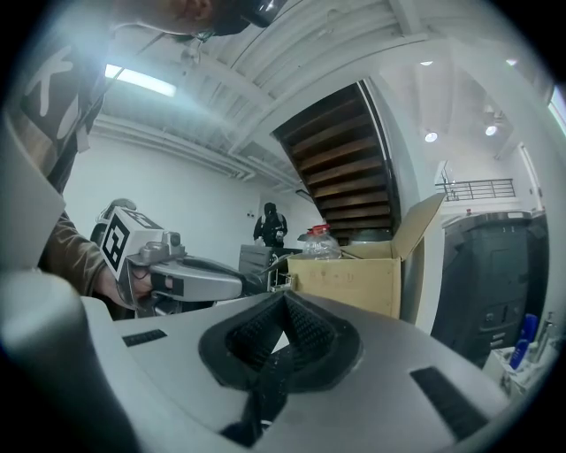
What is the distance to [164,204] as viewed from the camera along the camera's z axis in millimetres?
1734

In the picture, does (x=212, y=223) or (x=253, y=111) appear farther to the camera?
(x=212, y=223)

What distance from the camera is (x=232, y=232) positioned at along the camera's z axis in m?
2.56

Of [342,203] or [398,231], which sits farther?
[342,203]

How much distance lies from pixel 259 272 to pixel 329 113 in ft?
6.28

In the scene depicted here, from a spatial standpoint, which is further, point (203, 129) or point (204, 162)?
point (204, 162)

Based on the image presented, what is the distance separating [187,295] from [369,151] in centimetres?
207.5

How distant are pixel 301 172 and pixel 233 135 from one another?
1.34 meters

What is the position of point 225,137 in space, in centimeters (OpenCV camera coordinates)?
(-104.1, -155.3, 201.1)

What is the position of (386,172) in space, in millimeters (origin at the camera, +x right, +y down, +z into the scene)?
(1380, -720, 1484)

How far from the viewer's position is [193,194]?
2.08 m

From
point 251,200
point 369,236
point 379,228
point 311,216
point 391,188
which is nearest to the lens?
point 369,236

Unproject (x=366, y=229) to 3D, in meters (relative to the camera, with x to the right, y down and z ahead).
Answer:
(1.533, 0.081, 2.257)

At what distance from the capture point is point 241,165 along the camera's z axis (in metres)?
2.37

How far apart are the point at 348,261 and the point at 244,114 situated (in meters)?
2.20

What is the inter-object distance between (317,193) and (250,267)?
1754mm

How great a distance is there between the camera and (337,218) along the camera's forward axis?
2.48 meters

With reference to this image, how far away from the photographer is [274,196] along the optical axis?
11.355 feet

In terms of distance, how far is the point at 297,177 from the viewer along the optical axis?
3.12 m

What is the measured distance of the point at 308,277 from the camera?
629 millimetres

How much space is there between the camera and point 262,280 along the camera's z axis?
107.3 centimetres

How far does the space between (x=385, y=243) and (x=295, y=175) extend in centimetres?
264.5

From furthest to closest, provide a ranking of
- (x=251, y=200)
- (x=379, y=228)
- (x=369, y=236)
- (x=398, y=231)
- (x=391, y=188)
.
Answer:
(x=251, y=200) > (x=379, y=228) > (x=391, y=188) > (x=369, y=236) > (x=398, y=231)
